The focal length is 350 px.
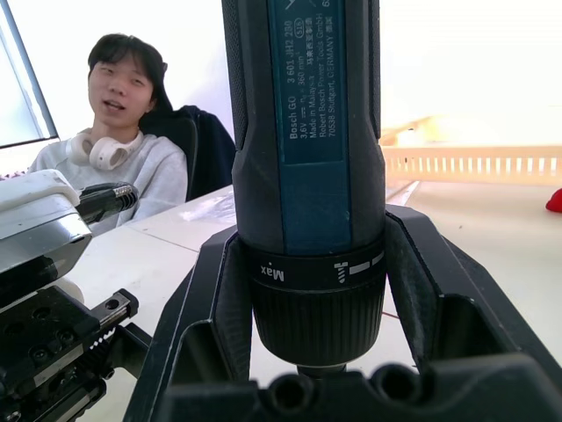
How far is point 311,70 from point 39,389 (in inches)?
5.84

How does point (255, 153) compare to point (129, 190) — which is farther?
point (129, 190)

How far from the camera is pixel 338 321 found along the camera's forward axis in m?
0.083

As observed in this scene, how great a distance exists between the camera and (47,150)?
877mm

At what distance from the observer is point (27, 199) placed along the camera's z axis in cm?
10.5

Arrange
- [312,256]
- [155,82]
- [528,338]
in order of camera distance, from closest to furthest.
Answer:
[528,338]
[312,256]
[155,82]

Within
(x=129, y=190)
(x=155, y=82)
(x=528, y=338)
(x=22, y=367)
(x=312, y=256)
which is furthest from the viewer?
(x=155, y=82)

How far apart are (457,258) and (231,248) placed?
1.90 inches

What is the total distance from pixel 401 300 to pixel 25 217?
0.110 meters

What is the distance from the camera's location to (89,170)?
86.0cm

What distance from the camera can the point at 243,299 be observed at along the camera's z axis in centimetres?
8.4

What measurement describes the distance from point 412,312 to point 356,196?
0.088ft

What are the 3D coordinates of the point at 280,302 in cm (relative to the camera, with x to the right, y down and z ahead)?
(0.0, 2.2, 8.3)

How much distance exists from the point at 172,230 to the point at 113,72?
1.672 feet

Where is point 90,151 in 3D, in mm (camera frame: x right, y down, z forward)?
(-474, -146, 847)

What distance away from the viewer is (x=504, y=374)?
49 mm

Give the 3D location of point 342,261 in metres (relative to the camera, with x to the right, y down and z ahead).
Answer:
(0.014, 0.011, 0.077)

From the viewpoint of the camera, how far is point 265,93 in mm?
68

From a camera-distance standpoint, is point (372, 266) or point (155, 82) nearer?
point (372, 266)

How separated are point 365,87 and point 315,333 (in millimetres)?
58

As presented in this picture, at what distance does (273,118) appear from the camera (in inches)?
2.73

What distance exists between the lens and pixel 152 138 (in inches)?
35.18
